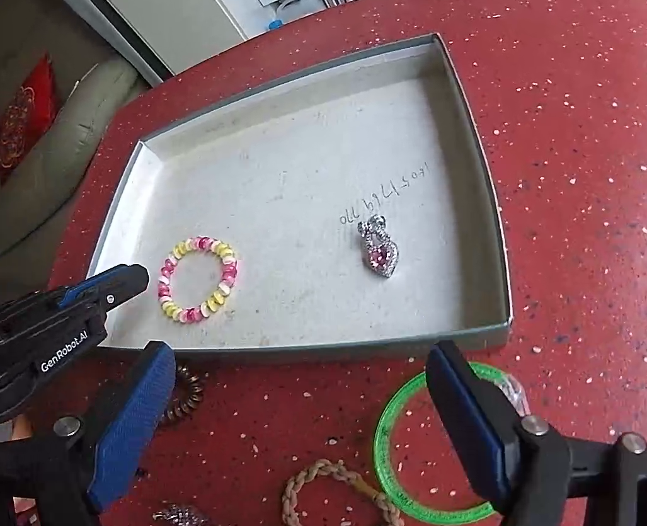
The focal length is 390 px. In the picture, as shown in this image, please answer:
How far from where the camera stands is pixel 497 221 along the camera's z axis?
0.160m

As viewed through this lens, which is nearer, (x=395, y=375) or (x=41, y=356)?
(x=41, y=356)

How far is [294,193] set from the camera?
26.1 centimetres

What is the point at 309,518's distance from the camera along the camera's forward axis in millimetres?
166

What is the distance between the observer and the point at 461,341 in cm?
15.4

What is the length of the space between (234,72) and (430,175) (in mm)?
289

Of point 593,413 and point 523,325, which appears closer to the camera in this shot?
point 593,413

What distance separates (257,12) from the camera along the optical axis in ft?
3.457

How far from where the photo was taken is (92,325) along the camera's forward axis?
15.7cm

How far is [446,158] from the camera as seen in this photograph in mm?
222

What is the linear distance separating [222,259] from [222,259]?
11mm

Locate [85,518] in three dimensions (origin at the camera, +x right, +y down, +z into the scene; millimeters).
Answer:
(-41, 46, 47)

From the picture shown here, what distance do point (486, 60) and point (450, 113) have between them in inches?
2.75

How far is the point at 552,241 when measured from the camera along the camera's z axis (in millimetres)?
178

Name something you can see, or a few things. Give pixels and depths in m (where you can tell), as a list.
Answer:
- brown spiral hair tie (184, 392)
- shallow grey tray (489, 218): 0.177 m
- pink-and-yellow spiral bracelet (198, 278)
- green bangle (429, 439)
- silver heart pendant (380, 251): 0.205 m
- braided rope bracelet (341, 509)

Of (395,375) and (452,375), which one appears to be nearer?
(452,375)

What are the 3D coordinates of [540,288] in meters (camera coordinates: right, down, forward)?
(0.109, 0.014, 0.172)

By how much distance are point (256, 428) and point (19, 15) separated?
5.740 feet
